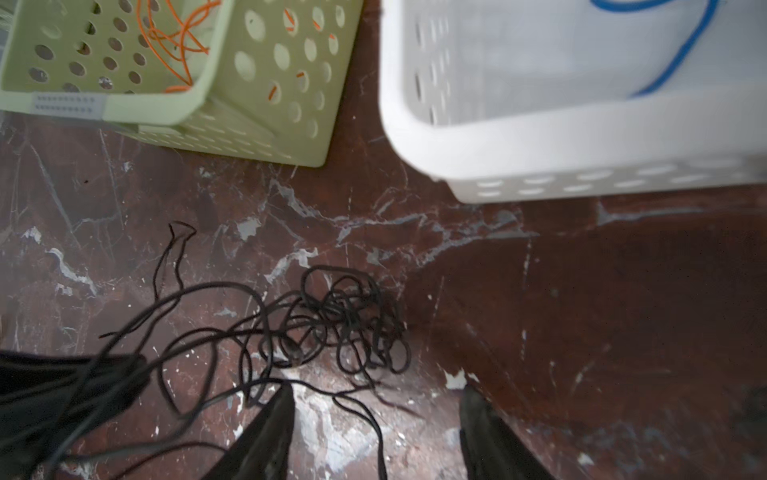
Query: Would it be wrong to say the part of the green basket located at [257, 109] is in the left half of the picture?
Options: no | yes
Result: no
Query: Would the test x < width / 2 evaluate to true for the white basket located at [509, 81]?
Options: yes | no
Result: no
